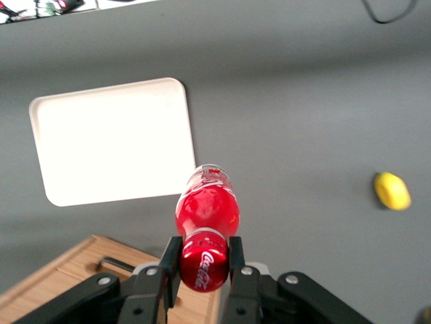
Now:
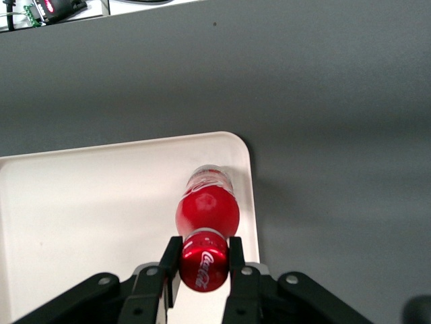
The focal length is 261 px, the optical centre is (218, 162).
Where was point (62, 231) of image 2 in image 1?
[78, 140]
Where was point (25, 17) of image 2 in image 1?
[46, 9]
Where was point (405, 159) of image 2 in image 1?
[269, 91]
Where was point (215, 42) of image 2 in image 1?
[163, 25]
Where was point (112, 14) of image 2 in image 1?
[101, 8]
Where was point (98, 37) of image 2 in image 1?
[93, 22]
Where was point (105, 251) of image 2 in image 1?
[105, 151]
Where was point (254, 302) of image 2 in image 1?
on the gripper
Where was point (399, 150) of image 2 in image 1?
[266, 86]
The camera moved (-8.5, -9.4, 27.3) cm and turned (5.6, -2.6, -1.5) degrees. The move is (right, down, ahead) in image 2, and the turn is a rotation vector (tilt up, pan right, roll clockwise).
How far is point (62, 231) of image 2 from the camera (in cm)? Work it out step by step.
In image 1: (78, 140)
Lens distortion: small
Corrected for the turn = (78, 140) rotated by (-5.6, 2.6, 1.5) degrees = (94, 162)
Shift in y = 162 - 231 = -69 px
Pixels from centre = 162 - 162 = 0 px
Depth = (focal length × move down - pixels from centre × move ahead) / shift = (261 × (-9.4) - 0 × 27.3) / (-69) = (-2453.4 - 0) / (-69) = -2453.4 / (-69) = 35.6 cm
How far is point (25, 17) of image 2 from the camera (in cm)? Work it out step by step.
In image 1: (46, 9)
Lens distortion: small
Corrected for the turn = (46, 9) rotated by (-5.6, 2.6, 1.5) degrees = (74, 41)
Shift in x = 74 - 25 = 49 px
Pixels from centre = 74 - 218 = -144 px
Depth = (focal length × move right - pixels from centre × move ahead) / shift = (261 × (-8.5) - (-144) × 27.3) / 49 = (-2218.5 - (-3931.2)) / 49 = 1712.7 / 49 = 35.0 cm
